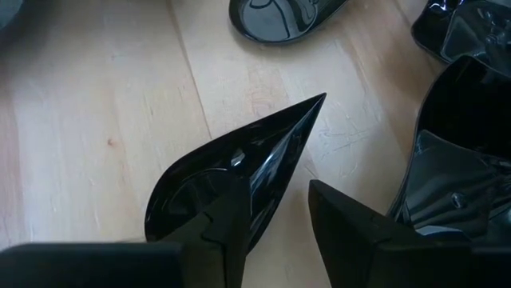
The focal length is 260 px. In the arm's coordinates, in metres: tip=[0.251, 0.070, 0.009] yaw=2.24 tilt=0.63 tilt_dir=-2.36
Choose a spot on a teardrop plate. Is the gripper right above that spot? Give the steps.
Teardrop plate: at (267, 146)
Going straight down, the gripper lands at: (281, 190)
Offset right in the picture: about -0.005 m
Offset up in the picture: about 0.018 m
Picture right, in the arm's axes = (cos(yaw), sin(yaw)) = (cos(2.24), sin(2.24)) = (-0.620, 0.784)
Picture up, in the arm's axes = (-sin(yaw), cos(yaw)) = (-0.784, -0.620)
Move = offset right * picture right + offset up * picture up = -0.005 * (-0.620, 0.784) + 0.018 * (-0.784, -0.620) = (-0.011, -0.015) m
New position = tip + move = (0.251, 0.070) + (-0.011, -0.015) = (0.240, 0.055) m
Distance to move = sqrt((-0.011)^2 + (-0.015)^2) = 0.019 m
Lined up (within 0.02 m)? 0.019 < 0.02, so yes
